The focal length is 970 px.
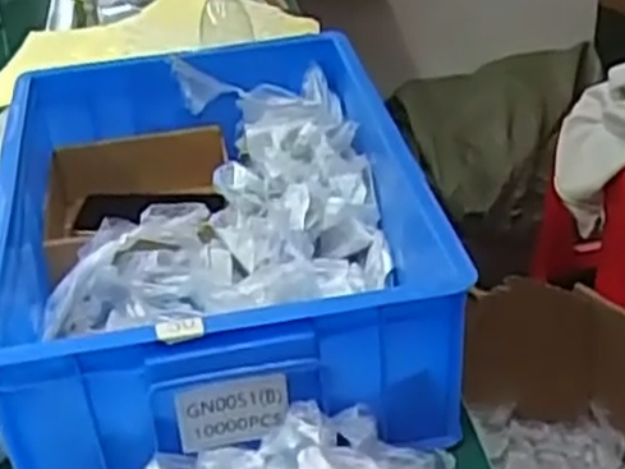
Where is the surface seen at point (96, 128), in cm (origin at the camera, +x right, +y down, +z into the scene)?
(-22.7, -11.2, 101.0)

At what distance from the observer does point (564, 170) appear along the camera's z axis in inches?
57.81

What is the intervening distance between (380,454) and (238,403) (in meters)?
0.108

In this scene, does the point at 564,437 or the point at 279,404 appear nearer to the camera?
the point at 279,404

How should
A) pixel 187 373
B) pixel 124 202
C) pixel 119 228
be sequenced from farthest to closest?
pixel 124 202, pixel 119 228, pixel 187 373

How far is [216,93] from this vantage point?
38.84 inches

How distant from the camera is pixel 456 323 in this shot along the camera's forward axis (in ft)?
2.275

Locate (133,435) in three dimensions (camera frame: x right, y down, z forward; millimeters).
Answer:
(-127, 142, 689)

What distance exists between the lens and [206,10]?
104.2 centimetres

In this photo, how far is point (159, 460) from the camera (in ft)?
2.227

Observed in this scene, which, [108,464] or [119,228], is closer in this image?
[108,464]

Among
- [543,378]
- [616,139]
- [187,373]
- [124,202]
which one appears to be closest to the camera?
[187,373]

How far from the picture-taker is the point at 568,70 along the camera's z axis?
2.113m

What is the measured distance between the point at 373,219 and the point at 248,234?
4.54 inches

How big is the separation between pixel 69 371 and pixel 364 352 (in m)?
0.202

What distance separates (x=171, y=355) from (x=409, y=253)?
1.010 feet

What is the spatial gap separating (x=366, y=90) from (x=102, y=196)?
0.331 m

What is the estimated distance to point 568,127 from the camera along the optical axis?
1495 mm

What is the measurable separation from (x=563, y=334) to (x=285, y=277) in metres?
0.941

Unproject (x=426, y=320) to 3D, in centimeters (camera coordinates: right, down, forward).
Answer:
(7.9, 6.0, 67.7)

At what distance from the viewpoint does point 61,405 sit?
0.662 metres

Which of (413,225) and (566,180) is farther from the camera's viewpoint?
(566,180)

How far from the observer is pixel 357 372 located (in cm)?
69.7
